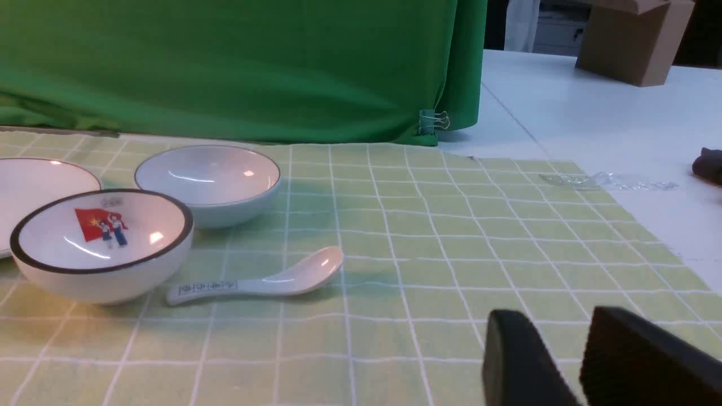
Has the cardboard box at pixel 632,40 got more than 620 mm of space between it and the camera?
Yes

Tell me how far into the scene the point at 377,279 sits, measured from the camera. Reply in plain English.
From the viewpoint of this photo, the point at 377,279 is 403 mm away.

What's the z-distance of the point at 86,62 from the camera? Reply in plain English.
The camera sees the point at 86,62 at a depth of 610 mm.

What distance is the point at 448,136 from the camera at? Reply in plain English.
The point at 448,136 sits 692 mm from the camera.

Tell me the distance from the camera to the point at 502,259. Reply in plain English.
Along the camera's viewing axis, the point at 502,259 is 440 mm out.

